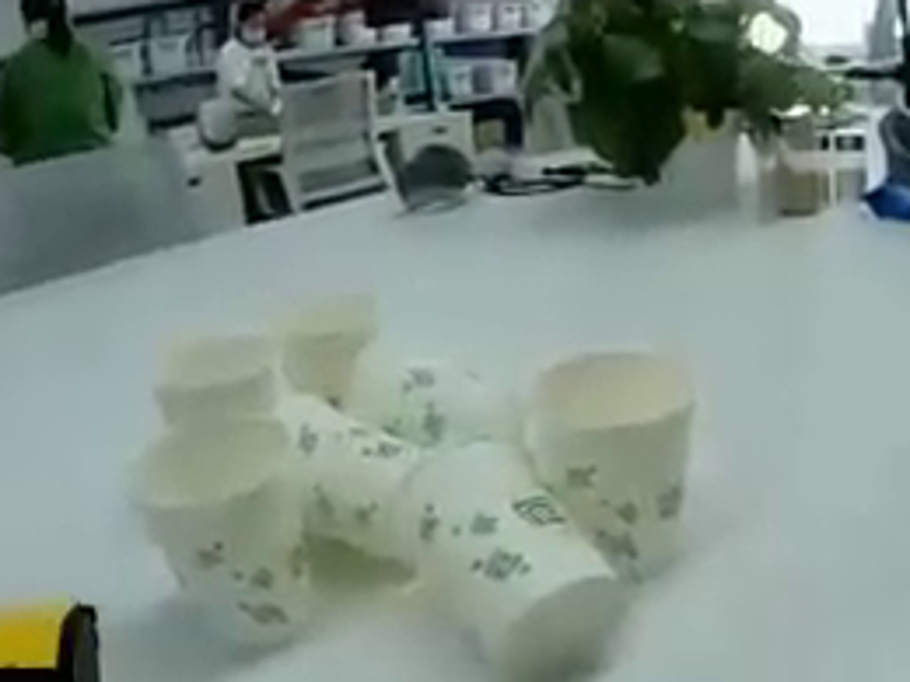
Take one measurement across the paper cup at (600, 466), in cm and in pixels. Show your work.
Physical size ~ 5.7 cm
Endpoints: (537, 466), (684, 466)
Size in the image = 684 - 537 = 147 px
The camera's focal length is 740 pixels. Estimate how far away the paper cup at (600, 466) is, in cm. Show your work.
Depth = focal length * physical size / size in the image = 740 * 5.7 / 147 = 28.7 cm
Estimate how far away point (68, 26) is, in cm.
210.0
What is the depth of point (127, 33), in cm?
472.4
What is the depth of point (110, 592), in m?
0.302
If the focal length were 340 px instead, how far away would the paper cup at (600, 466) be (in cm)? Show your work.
Depth = focal length * physical size / size in the image = 340 * 5.7 / 147 = 13.2 cm
